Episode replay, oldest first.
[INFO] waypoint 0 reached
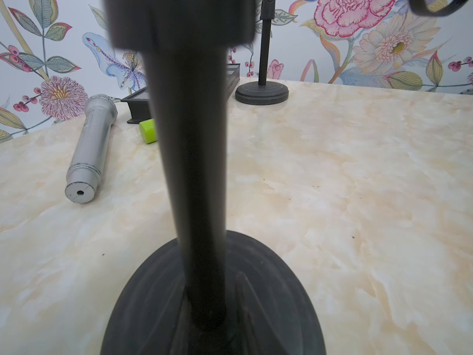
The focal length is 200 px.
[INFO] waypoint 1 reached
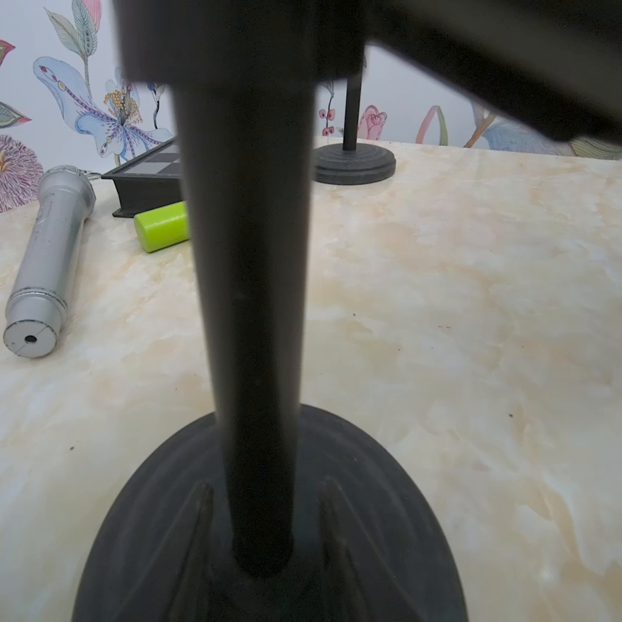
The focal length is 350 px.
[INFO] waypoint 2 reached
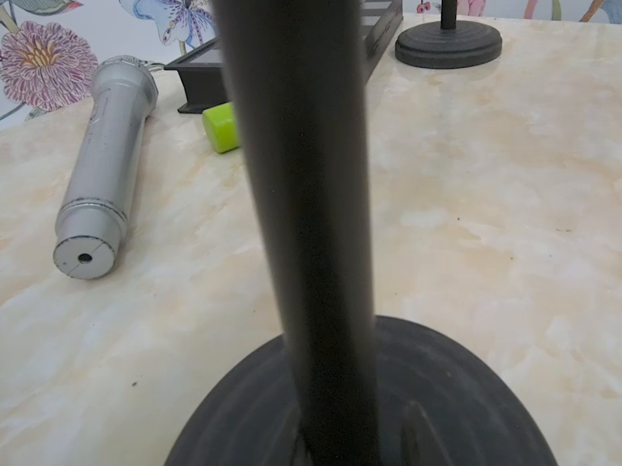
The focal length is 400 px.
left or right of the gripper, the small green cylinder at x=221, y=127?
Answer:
Left, I think.
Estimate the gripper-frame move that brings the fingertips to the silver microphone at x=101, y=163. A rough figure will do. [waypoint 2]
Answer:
You'd move 0.15 metres left, 0.00 metres up and 0.16 metres forward.
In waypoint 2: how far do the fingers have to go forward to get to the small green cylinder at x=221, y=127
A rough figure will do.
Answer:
That'd be 0.21 metres.
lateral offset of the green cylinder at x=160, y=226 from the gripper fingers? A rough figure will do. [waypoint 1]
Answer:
Estimate: 0.09 metres left.
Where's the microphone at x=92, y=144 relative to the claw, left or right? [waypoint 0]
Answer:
Left for the microphone at x=92, y=144.
